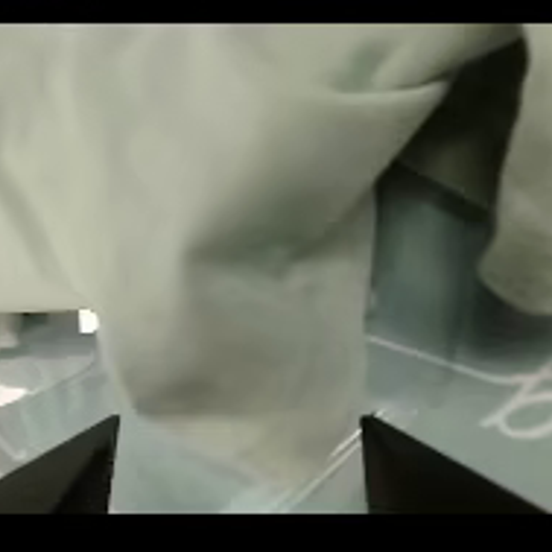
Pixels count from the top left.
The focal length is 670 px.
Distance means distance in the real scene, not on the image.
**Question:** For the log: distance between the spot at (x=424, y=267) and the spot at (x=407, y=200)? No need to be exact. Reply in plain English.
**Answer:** The straight-line distance between the spot at (x=424, y=267) and the spot at (x=407, y=200) is 16 mm.

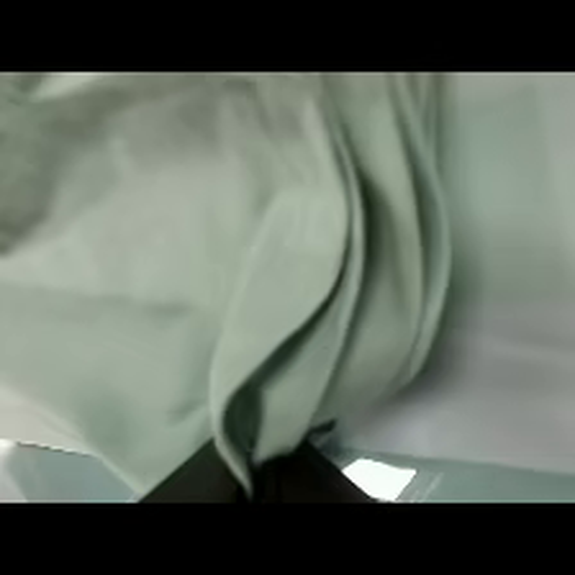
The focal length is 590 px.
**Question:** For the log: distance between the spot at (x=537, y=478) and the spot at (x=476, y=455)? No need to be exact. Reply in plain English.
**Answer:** The straight-line distance between the spot at (x=537, y=478) and the spot at (x=476, y=455) is 14 mm.

